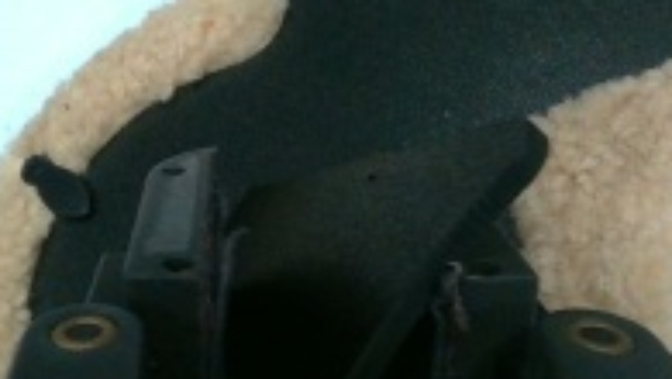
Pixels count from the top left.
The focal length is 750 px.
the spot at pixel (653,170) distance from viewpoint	11 cm
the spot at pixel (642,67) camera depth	12 cm
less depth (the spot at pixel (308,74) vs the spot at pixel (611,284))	the spot at pixel (611,284)
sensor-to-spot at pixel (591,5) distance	13 cm
